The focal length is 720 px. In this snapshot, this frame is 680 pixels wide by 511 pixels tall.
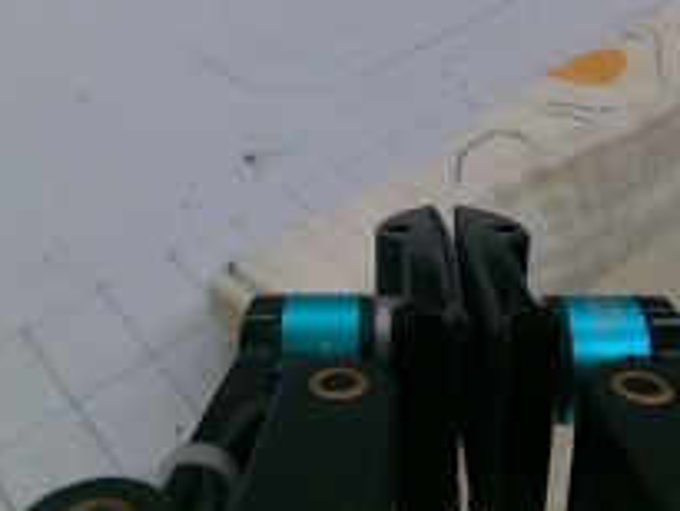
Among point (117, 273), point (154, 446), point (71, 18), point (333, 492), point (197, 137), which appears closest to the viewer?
point (333, 492)

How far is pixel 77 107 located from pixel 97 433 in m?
0.110

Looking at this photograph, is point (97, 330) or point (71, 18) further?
point (71, 18)

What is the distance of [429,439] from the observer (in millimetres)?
81

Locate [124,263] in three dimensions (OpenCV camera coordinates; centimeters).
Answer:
(-5.5, 0.2, 18.8)

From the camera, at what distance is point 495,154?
22.9 centimetres

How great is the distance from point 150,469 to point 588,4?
0.262 m

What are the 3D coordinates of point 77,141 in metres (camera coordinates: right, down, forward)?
(-0.077, -0.034, 0.215)

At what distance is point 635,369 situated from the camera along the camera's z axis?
0.072 meters

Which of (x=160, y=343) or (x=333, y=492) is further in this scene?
(x=160, y=343)

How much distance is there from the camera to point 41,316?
17.5cm

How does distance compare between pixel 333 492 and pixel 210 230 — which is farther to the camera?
pixel 210 230

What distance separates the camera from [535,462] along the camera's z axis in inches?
3.11

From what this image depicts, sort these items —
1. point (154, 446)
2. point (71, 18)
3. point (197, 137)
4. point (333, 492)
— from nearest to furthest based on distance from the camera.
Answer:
point (333, 492) < point (154, 446) < point (197, 137) < point (71, 18)

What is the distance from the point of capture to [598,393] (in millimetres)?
69

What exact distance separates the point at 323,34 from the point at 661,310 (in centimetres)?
20.9

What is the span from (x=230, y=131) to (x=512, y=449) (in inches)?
6.58

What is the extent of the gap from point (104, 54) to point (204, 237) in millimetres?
88

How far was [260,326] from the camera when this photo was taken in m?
0.085

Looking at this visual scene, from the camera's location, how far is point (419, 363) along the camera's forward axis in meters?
0.080

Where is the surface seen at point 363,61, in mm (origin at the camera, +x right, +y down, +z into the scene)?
(9, -70, 259)

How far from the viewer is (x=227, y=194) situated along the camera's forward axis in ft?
0.682
